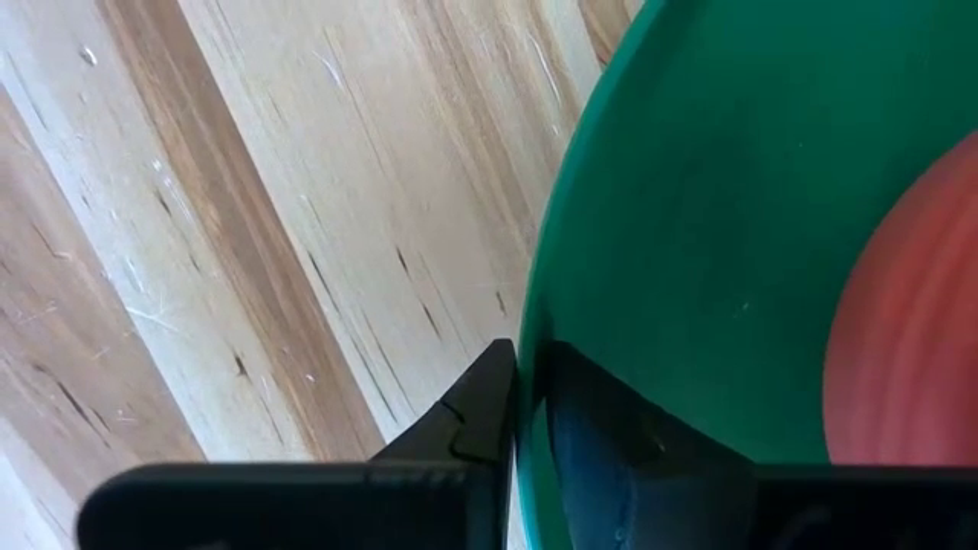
Which way is the plate near x=673, y=245 from the gripper, left or right?
Answer: right
If we only count the gripper's forward direction, how far is the plate near x=673, y=245 from the fingertips? A rough figure will do. Spell it out.
Answer: seventeen millimetres
As seen by the hand camera, should the hand move up or down to line up on the plate near x=673, y=245?
Answer: up
